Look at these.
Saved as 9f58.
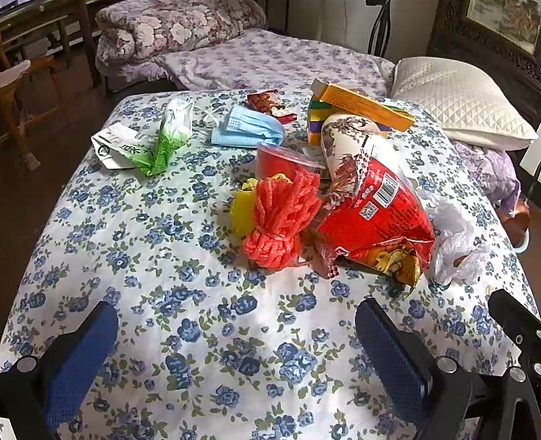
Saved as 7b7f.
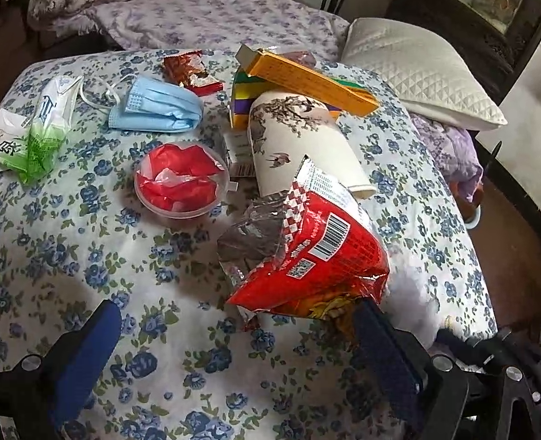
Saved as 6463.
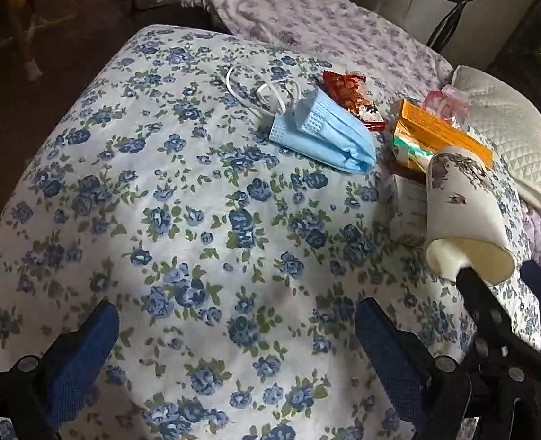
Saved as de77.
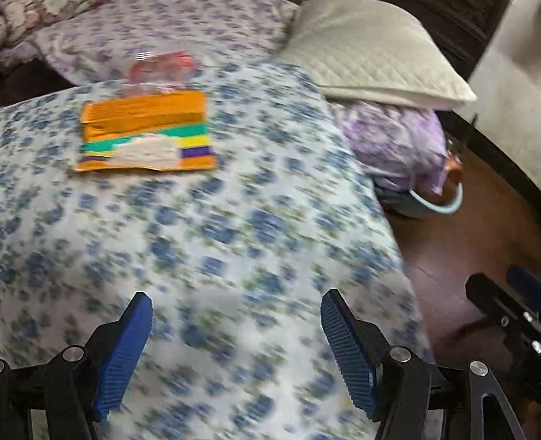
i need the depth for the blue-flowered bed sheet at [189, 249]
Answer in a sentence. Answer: The camera is 18.6 cm from the blue-flowered bed sheet at [189, 249].
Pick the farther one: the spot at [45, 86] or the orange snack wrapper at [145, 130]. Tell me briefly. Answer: The spot at [45, 86], I'd say.
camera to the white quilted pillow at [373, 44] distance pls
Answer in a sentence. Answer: That's 44.9 cm.
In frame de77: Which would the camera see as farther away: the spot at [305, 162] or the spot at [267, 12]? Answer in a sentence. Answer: The spot at [267, 12] is the more distant one.
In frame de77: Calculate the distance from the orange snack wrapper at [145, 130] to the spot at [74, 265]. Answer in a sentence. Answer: My estimate is 11.9 cm.
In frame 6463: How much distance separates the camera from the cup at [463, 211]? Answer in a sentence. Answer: It's 14.8 cm away.
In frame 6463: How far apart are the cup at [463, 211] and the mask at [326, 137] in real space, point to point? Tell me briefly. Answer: Around 10.0 cm.
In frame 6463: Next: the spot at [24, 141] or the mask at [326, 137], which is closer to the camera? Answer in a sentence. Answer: The mask at [326, 137] is closer.
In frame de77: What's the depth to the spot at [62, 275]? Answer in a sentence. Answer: I'd estimate 15.6 cm.
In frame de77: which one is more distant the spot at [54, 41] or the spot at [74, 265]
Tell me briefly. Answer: The spot at [54, 41], I'd say.
